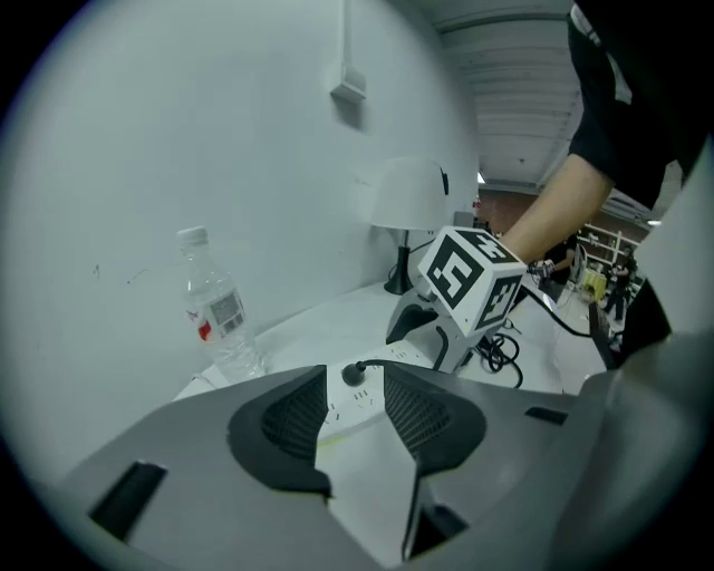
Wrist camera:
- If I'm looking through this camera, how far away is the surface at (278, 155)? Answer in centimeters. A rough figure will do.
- 26 cm.
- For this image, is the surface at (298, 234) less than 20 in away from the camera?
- Yes.
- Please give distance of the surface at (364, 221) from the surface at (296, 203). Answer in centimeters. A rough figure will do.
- 21 cm.
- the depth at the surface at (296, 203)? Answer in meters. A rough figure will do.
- 0.32 m.
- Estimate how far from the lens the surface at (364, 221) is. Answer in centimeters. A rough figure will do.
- 47 cm.
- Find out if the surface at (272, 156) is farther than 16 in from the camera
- No.
